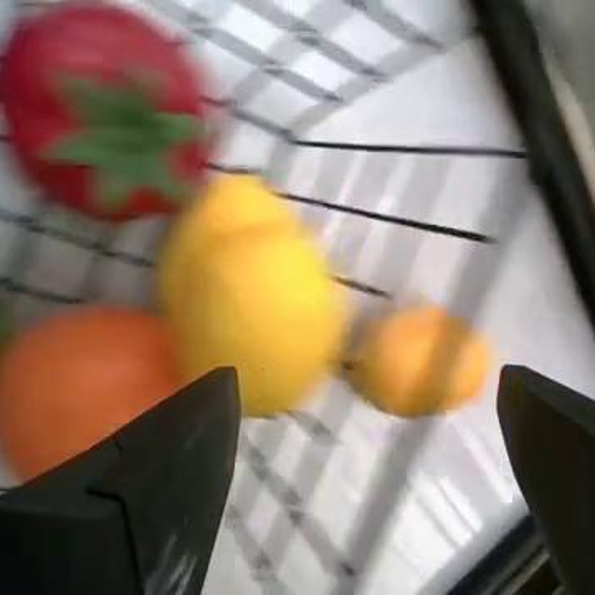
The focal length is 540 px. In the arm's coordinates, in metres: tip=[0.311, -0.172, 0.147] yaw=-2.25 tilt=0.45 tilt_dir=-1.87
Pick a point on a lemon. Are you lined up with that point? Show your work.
Lemon: at (253, 301)
Where the gripper would land: (263, 318)
Error right in the picture ~ -0.003 m
Error up in the picture ~ 0.005 m
Picture right, in the arm's axes = (cos(yaw), sin(yaw)) = (cos(-2.25), sin(-2.25)) = (-0.628, -0.778)
Picture up, in the arm's axes = (-sin(yaw), cos(yaw)) = (0.778, -0.628)
Move = error right * picture right + error up * picture up = -0.003 * (-0.628, -0.778) + 0.005 * (0.778, -0.628) = (0.006, -0.001) m
New position = tip + move = (0.311, -0.172) + (0.006, -0.001) = (0.317, -0.173) m
Length of the move = sqrt(0.006**2 + (-0.001)**2) = 0.006 m
Lined up (within 0.02 m)? 0.006 < 0.02, so yes
